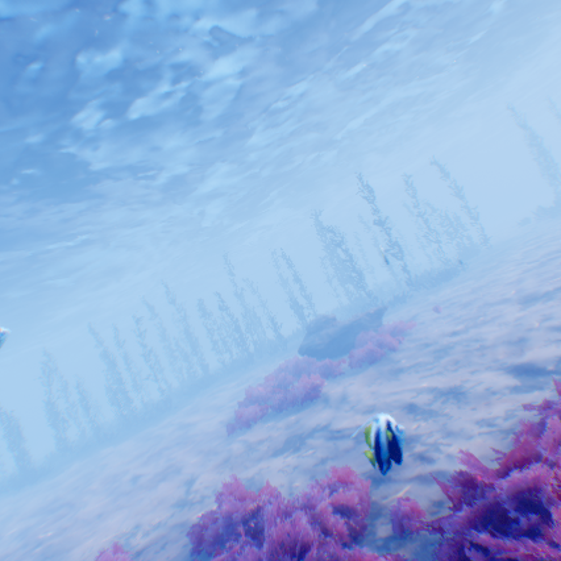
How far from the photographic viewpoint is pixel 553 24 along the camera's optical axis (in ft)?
97.8

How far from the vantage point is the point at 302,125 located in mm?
26644

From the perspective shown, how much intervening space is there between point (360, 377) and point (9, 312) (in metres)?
36.2

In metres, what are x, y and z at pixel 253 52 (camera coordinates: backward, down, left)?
(-16.58, -9.49, 1.12)

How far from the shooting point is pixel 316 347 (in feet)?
58.4

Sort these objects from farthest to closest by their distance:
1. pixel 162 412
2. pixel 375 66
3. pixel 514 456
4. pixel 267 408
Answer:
pixel 162 412
pixel 375 66
pixel 267 408
pixel 514 456

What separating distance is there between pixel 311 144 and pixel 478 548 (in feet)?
98.0

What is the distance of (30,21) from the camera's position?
1079 centimetres

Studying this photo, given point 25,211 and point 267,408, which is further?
point 25,211

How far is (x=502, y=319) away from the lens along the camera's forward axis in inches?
448

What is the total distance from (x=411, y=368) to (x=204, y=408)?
1301 cm

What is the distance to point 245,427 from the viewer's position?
535 inches

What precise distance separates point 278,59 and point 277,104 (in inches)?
165

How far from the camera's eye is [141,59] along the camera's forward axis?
14.1 metres

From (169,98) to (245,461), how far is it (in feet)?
46.7

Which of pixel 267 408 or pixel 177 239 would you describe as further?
pixel 177 239

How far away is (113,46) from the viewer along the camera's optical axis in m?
13.0

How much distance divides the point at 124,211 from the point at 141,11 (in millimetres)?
16431

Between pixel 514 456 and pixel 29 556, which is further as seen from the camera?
pixel 29 556

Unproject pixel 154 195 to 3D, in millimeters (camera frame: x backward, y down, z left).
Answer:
(-26721, -5572, 8106)

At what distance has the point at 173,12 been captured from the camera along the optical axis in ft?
41.5

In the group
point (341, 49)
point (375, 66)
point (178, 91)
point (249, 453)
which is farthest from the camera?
point (375, 66)

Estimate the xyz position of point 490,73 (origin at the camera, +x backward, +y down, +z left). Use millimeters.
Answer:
(-34314, -17734, -17887)
